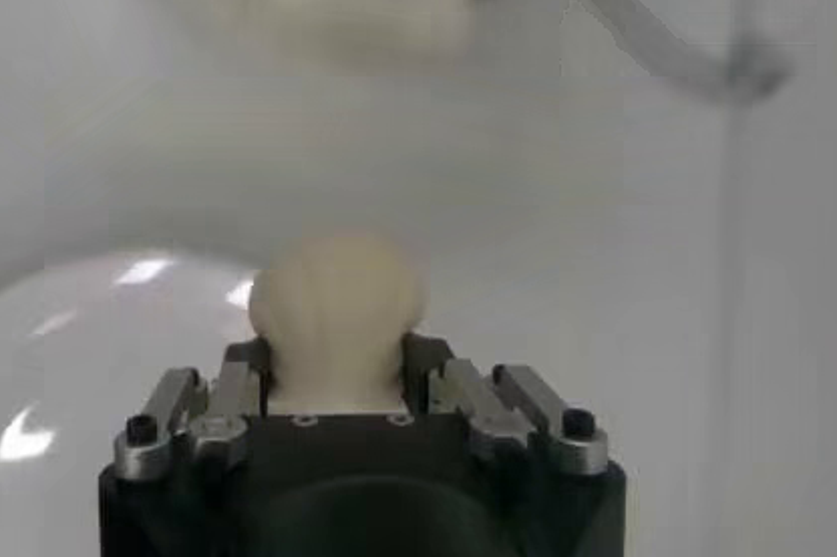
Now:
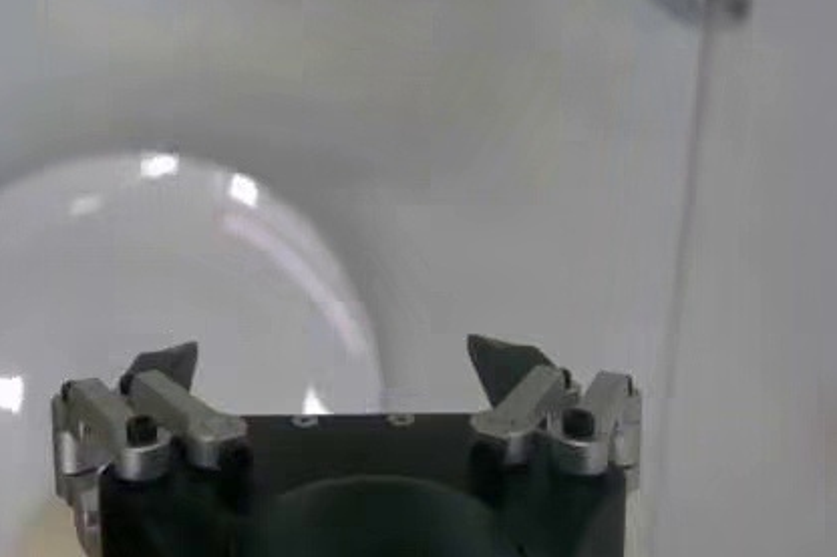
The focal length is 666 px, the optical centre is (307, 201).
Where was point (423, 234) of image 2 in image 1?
[438, 325]
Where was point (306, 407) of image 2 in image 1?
hidden
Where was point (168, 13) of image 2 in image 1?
[168, 102]
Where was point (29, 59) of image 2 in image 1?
[26, 153]
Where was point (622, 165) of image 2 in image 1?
[648, 246]
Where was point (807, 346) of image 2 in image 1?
out of view
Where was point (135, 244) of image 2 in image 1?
[133, 344]
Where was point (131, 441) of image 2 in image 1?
on the gripper
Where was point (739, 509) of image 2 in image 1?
out of view
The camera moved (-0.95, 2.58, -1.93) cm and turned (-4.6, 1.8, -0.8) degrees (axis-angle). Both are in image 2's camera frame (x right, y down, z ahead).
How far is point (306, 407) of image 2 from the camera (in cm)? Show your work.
Same point in image 1: hidden, so can't triangulate
Depth: about 44.9 cm
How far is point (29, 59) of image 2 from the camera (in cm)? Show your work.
Same point in image 1: (26, 153)
Lens distortion: small
Corrected for the turn = (26, 153) rotated by (4.6, -1.8, 0.8) degrees = (-1, 94)
Disparity in y = 94 - 59 = 35 px
Pixels from centre = 94 - 201 = -107 px
Depth = (focal length * move down - pixels from centre * move ahead) / disparity = (666 * 2.58 - (-107) * (-1.93)) / 35 = (1718.28 - 206.51) / 35 = 1511.77 / 35 = 43.2 cm
